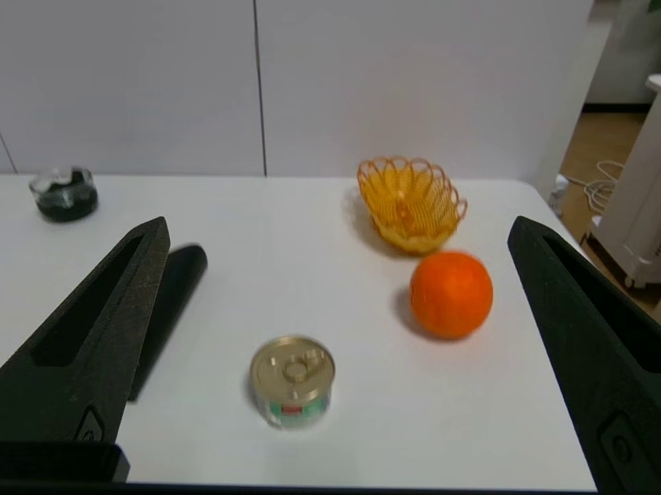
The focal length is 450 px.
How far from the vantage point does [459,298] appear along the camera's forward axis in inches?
15.23

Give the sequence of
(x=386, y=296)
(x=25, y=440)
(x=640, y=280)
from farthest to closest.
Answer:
1. (x=640, y=280)
2. (x=386, y=296)
3. (x=25, y=440)

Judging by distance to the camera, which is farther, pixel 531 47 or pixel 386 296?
pixel 531 47

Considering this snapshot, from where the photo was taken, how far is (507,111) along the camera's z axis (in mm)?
628

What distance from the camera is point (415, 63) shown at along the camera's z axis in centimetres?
58.6

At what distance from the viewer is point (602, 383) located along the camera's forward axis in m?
0.083

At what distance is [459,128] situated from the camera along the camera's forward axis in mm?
642

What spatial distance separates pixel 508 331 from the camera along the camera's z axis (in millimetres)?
432

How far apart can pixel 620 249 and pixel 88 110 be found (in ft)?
5.647

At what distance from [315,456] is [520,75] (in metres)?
0.533

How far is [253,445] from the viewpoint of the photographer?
330mm

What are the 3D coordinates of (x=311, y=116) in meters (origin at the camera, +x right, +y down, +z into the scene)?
(-0.027, -0.184, 0.628)

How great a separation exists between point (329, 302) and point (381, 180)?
22.3 centimetres

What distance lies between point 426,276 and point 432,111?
0.313m

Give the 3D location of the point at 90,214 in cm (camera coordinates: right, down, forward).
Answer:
(-32.8, -4.6, 58.7)

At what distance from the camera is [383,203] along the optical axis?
56.6 centimetres

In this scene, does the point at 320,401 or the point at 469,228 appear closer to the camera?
the point at 320,401

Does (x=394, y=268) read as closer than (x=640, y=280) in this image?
Yes

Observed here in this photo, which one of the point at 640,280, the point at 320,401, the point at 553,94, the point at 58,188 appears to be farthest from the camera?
the point at 640,280

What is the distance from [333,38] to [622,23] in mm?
3014

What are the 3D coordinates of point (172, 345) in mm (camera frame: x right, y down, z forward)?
(-147, 91, 405)

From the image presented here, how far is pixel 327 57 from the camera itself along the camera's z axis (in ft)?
1.900

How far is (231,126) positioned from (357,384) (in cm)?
42.3
